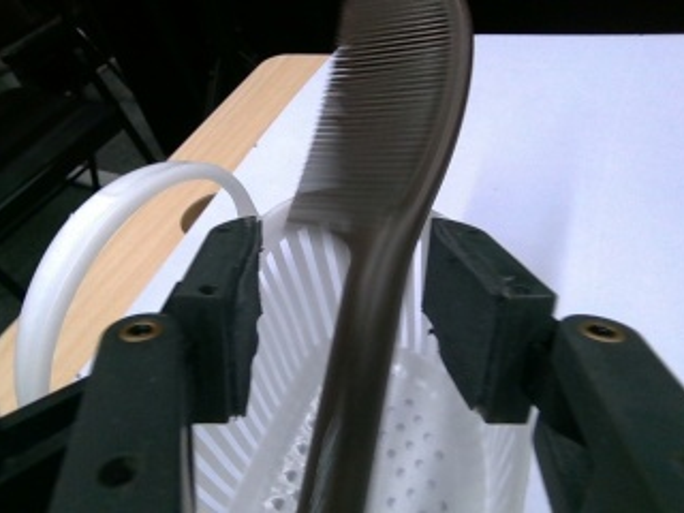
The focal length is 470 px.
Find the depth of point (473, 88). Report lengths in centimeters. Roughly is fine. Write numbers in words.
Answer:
thirty-seven centimetres
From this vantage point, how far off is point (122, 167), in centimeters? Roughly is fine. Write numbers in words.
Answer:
one hundred fifty-two centimetres
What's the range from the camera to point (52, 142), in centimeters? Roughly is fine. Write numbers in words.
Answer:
eighty-eight centimetres
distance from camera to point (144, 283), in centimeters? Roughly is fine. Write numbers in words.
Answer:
twenty-eight centimetres
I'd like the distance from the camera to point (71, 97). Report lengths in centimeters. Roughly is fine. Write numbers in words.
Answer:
one hundred centimetres
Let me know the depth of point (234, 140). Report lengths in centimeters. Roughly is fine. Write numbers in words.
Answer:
thirty-nine centimetres
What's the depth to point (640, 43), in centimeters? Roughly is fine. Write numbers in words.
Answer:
thirty-eight centimetres
